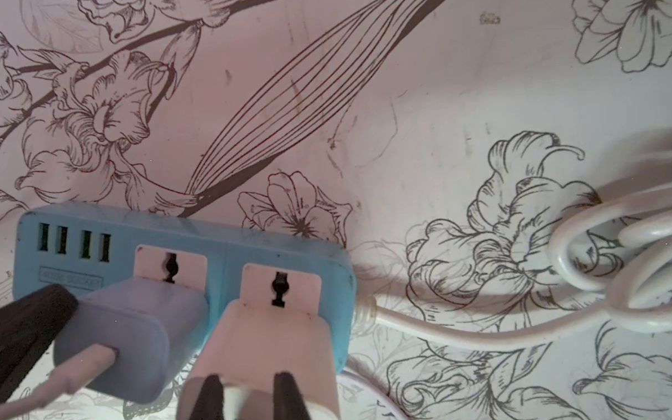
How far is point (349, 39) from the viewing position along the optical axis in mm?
182

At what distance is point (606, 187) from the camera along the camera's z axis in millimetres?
198

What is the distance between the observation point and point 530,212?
0.197 meters

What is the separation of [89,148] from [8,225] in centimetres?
6.6

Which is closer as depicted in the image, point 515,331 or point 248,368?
point 248,368

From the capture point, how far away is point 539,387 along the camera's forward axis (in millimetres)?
207

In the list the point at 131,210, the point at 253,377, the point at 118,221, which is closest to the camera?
the point at 253,377

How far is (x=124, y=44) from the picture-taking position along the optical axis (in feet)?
0.565

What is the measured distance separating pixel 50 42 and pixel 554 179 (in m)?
0.258

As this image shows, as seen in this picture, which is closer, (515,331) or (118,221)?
(118,221)

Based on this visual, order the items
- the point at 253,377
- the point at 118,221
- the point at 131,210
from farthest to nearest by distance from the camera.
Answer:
the point at 131,210 → the point at 118,221 → the point at 253,377

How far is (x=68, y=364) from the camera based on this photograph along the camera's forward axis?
103 millimetres

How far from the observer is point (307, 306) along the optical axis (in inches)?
6.40

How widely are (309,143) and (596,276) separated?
13.9 cm

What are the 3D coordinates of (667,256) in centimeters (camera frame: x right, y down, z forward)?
(12.2, 1.5, 17.9)

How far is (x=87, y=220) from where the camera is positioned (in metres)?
0.152

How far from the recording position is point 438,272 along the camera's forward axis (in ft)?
0.647

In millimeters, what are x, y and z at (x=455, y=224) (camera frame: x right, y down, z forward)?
(53, 5, 195)

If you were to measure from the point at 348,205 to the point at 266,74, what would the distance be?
7.3cm

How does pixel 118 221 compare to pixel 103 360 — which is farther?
pixel 118 221

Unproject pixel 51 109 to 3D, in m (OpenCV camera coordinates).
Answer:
(-0.154, -0.051, 0.172)

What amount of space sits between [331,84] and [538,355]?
5.98 inches

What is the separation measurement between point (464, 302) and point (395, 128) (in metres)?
0.084
